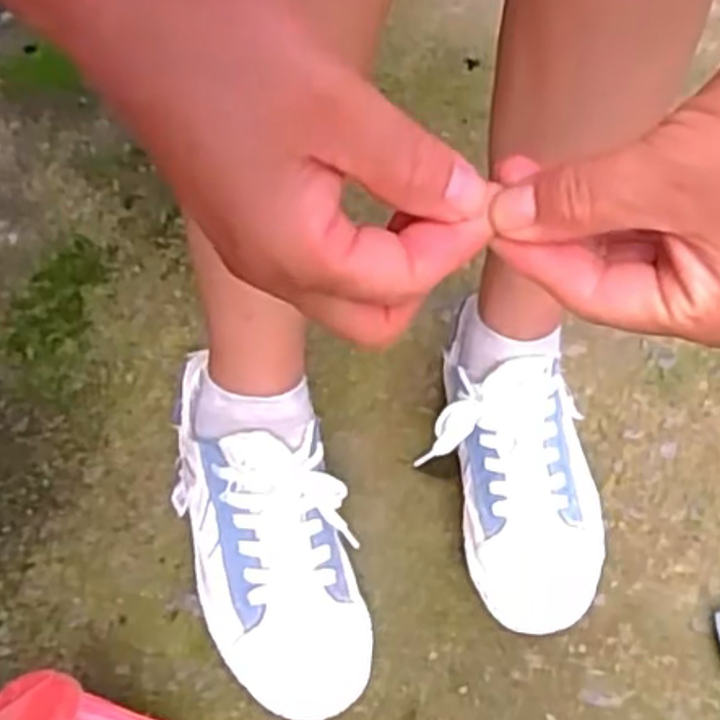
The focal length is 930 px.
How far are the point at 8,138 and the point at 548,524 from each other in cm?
61.5

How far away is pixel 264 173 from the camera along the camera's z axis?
24.0cm

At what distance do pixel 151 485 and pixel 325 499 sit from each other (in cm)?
15.6

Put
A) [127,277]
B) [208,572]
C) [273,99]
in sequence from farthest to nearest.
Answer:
[127,277] > [208,572] > [273,99]

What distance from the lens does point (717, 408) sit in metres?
0.706

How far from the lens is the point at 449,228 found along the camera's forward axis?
0.271 m

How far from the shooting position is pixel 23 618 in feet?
1.942

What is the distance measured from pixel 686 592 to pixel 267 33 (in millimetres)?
492

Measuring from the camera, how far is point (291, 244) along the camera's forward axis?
0.246 meters

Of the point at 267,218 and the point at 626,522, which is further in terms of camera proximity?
the point at 626,522

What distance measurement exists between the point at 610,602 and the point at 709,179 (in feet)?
1.381

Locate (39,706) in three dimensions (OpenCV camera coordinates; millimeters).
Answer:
(-155, 170, 450)

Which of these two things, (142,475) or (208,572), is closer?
(208,572)

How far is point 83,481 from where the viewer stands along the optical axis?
66.3 cm

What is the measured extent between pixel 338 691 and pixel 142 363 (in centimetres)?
31.9

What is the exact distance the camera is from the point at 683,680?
0.553 metres

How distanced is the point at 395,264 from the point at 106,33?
0.089 m

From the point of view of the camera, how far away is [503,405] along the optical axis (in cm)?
59.6

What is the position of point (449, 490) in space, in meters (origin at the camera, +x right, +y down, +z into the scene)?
(0.065, 0.095, 0.661)

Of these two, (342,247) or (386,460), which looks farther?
(386,460)

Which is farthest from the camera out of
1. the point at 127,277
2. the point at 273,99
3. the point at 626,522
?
the point at 127,277

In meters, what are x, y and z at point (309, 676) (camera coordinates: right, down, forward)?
(-0.030, 0.189, 0.537)

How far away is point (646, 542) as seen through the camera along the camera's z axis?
0.627m
